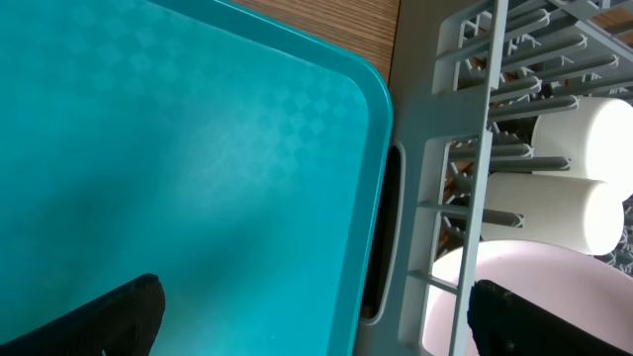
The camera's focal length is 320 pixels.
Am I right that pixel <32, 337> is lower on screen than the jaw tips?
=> Yes
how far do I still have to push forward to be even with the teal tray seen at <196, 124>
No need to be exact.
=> 15 cm
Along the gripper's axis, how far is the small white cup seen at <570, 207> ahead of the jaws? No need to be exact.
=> 13 cm
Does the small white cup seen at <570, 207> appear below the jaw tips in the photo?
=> No
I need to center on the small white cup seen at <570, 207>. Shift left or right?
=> Right
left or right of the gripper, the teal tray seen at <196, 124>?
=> Left
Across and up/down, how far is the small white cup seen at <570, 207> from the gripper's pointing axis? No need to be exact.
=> Right by 19 cm; down by 5 cm
